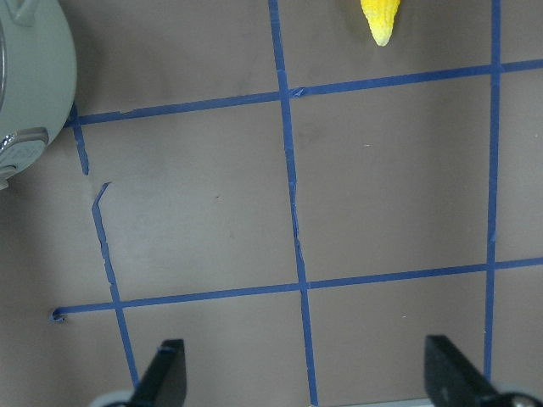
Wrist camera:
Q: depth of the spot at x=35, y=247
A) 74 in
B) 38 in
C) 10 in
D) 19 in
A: D
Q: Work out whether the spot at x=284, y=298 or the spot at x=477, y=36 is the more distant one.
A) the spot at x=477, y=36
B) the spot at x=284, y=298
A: B
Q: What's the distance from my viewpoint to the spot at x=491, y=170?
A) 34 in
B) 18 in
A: B
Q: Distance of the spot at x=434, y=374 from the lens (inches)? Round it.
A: 5 in
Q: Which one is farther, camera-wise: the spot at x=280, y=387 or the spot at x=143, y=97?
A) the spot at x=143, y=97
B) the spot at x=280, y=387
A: B
